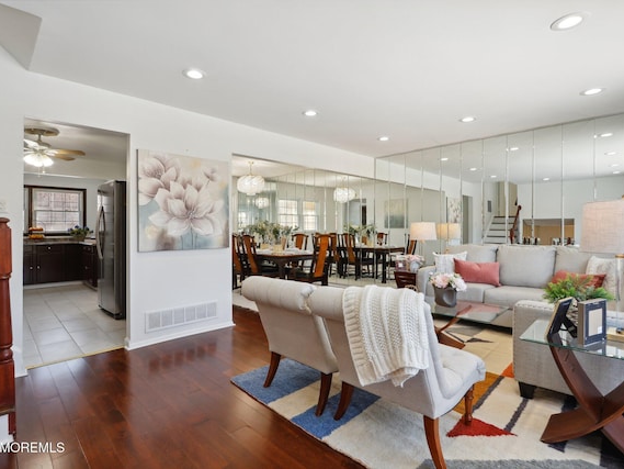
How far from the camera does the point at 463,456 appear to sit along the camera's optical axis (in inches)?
68.0

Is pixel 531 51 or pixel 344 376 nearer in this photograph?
pixel 344 376

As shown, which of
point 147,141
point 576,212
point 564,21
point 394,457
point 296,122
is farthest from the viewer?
point 576,212

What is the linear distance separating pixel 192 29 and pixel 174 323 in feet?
9.24

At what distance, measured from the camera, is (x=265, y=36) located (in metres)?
2.33

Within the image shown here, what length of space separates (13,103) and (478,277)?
16.4 ft

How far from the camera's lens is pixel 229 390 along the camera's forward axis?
247 cm

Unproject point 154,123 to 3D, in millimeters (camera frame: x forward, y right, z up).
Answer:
(3511, -1656, 1159)

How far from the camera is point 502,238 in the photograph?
23.3ft

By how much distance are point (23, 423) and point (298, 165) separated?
13.5 ft

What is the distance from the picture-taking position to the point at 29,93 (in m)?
2.77

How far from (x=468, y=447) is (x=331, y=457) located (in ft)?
2.38

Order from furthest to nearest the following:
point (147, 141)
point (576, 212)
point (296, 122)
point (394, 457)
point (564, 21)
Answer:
point (576, 212) > point (296, 122) > point (147, 141) > point (564, 21) > point (394, 457)

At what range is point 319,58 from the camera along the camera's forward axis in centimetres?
265

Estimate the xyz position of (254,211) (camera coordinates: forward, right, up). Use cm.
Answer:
(752, -128, 51)

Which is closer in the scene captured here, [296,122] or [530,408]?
[530,408]

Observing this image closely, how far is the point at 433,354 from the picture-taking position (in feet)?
5.11

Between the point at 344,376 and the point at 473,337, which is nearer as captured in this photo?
the point at 344,376

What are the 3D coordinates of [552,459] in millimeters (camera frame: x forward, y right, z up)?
(1714, 1199, -1124)

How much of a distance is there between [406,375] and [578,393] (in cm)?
106

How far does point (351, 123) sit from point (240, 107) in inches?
57.3

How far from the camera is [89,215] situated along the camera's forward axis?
756 cm

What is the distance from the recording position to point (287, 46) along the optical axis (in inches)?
97.0
